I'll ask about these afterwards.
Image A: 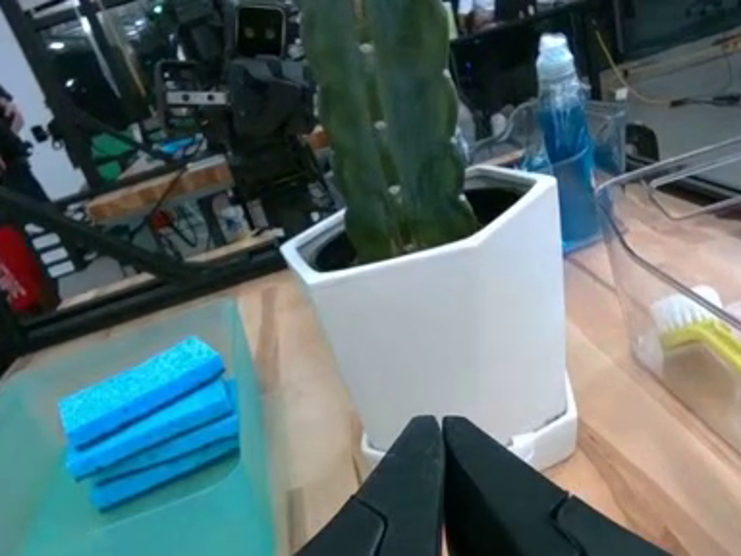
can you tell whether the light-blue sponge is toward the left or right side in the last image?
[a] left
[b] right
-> a
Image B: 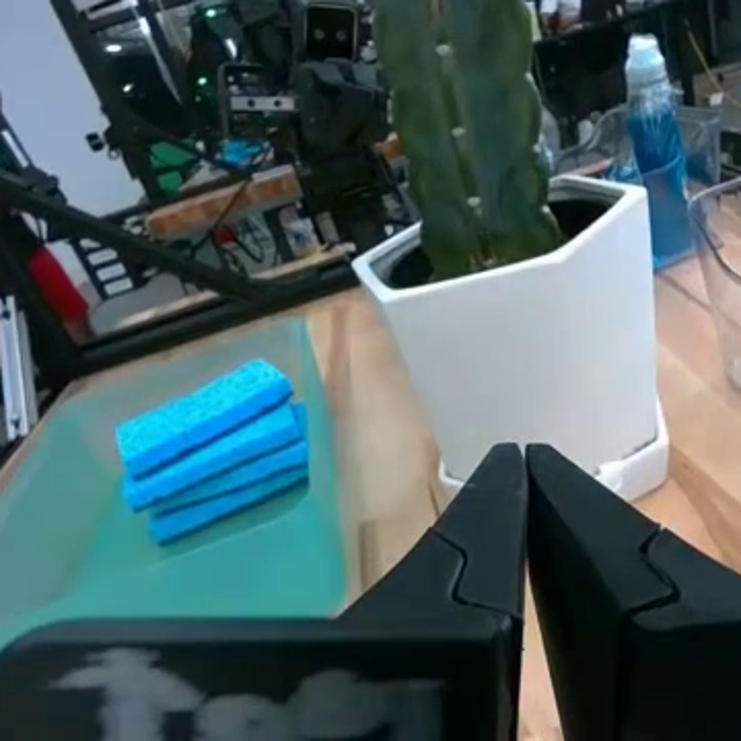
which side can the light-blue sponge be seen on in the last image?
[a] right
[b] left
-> b
